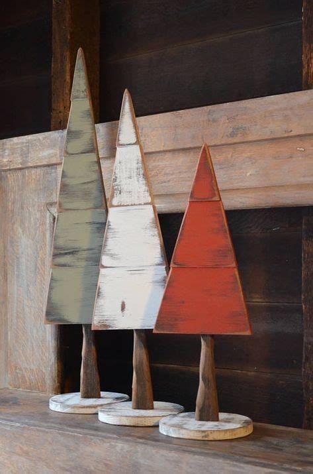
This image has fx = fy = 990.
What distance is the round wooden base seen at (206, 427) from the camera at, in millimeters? 1500 mm
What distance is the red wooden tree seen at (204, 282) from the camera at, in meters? 1.532 m
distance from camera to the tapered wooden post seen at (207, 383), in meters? 1.543 m
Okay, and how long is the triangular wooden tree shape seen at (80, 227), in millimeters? 611 mm
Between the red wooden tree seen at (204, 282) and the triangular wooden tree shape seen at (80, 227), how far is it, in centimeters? 31.0 cm
